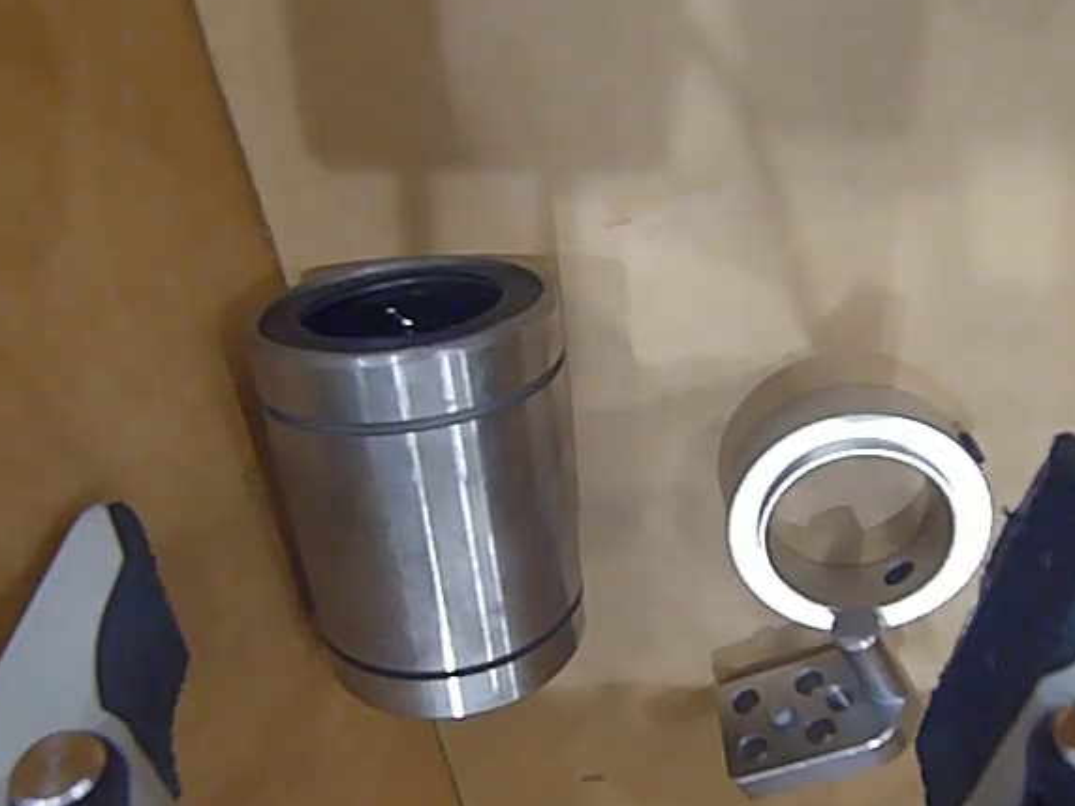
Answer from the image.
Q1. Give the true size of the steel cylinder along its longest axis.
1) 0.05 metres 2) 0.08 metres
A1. 2

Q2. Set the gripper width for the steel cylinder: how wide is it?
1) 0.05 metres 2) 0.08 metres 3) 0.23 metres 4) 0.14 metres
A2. 1

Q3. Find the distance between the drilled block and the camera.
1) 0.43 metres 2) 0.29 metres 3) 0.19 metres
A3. 3

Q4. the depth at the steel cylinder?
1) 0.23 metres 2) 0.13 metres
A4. 2

